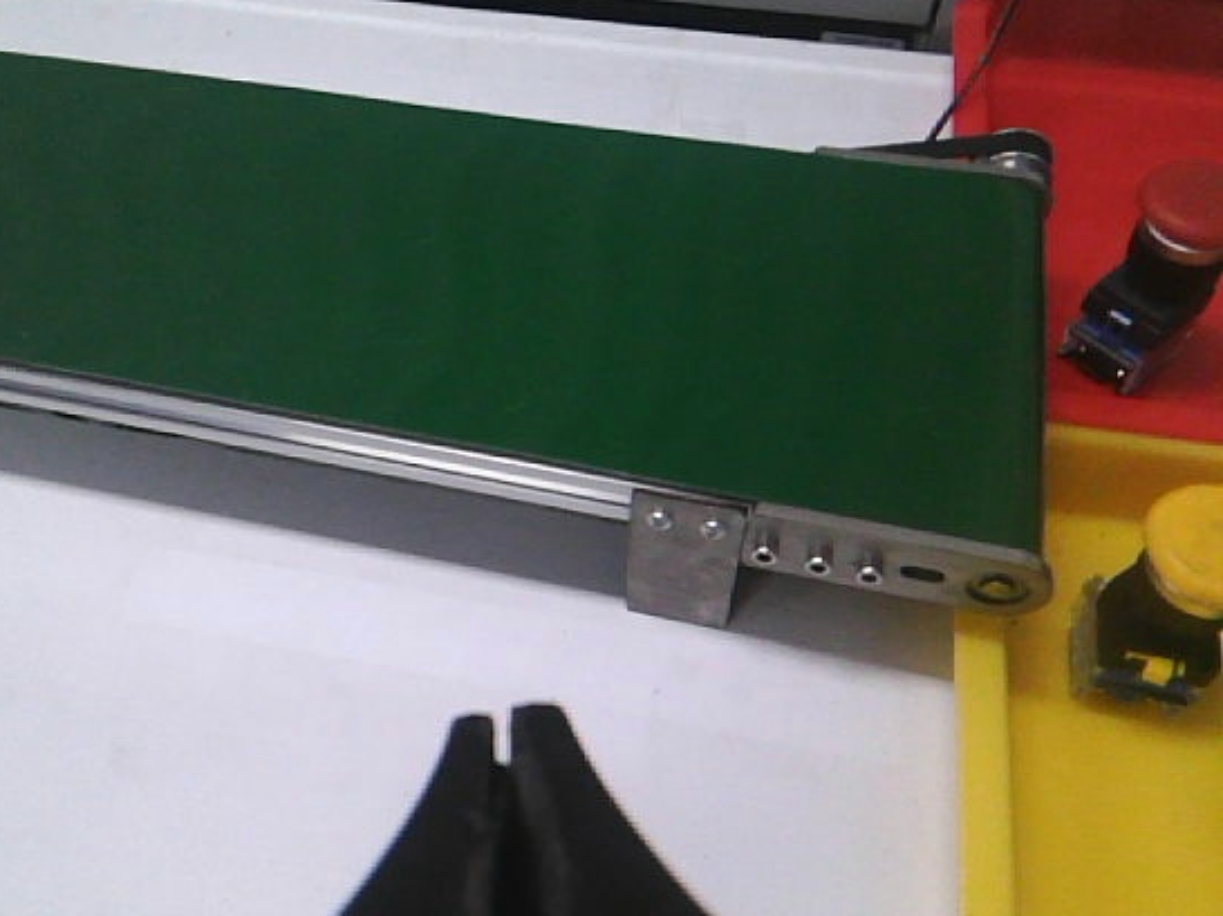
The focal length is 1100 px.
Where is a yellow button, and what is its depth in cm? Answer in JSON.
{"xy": [1186, 520], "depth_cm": 28.6}
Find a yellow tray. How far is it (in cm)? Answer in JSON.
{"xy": [1091, 796], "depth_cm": 32.2}
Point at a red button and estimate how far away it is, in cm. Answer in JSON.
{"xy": [1181, 195], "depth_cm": 35.1}
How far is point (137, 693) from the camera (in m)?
0.36
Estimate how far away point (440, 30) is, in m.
0.56
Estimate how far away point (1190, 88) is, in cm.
49.7
